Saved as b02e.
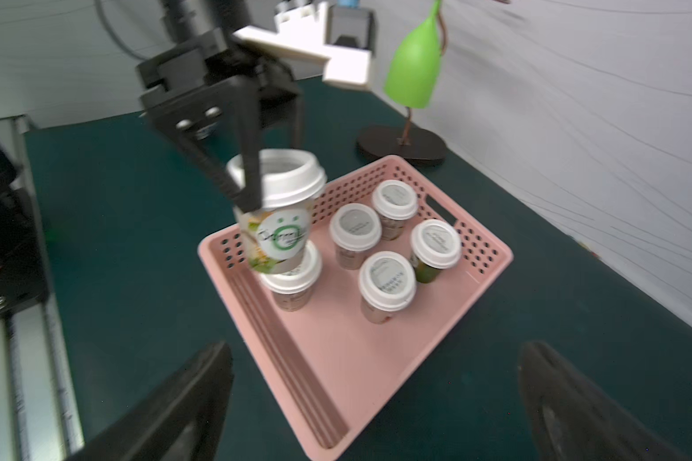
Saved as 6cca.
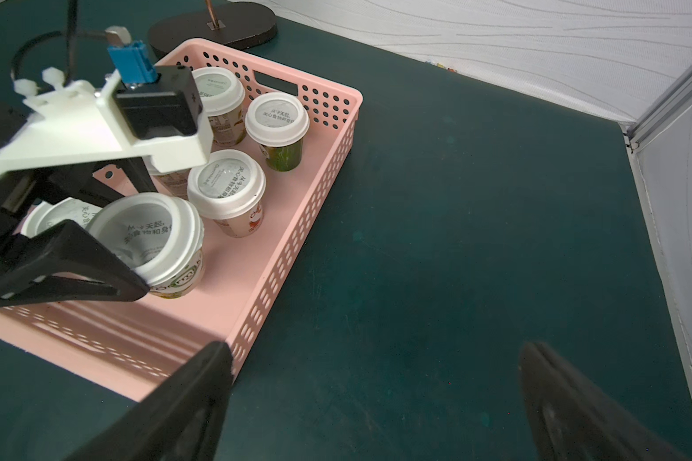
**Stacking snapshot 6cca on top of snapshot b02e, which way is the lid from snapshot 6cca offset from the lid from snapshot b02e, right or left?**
left

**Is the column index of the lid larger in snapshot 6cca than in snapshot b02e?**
no

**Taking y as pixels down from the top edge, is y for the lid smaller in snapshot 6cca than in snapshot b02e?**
yes

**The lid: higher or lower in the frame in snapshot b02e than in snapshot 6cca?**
lower

